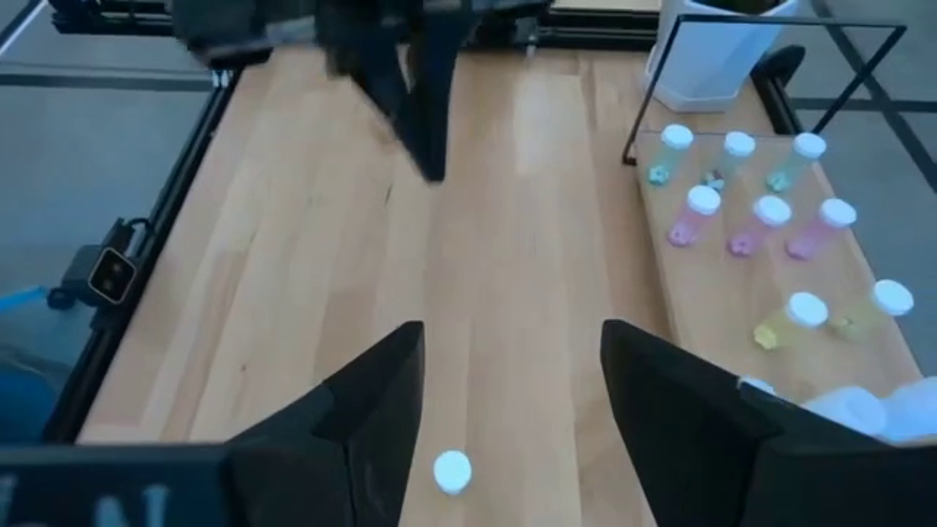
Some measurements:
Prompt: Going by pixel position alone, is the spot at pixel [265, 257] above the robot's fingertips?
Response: yes

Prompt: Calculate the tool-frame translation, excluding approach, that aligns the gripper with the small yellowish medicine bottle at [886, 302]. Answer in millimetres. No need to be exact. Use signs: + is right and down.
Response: [306, 102]

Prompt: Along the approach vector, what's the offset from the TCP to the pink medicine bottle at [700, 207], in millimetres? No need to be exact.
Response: 297

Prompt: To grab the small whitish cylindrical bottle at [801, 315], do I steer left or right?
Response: right

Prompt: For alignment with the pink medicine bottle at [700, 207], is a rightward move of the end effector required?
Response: yes

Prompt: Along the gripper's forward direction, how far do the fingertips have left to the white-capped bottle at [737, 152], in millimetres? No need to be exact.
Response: 354

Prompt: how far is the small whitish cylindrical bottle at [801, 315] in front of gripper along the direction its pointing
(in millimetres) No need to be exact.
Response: 214

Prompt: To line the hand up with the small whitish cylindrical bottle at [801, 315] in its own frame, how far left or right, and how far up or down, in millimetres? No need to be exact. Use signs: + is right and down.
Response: [237, 108]

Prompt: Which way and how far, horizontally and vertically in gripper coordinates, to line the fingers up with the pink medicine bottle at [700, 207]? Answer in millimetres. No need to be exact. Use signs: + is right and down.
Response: [189, 47]

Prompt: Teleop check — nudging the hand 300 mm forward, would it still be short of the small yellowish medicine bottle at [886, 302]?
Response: no

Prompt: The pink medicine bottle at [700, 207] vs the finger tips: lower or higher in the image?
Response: higher

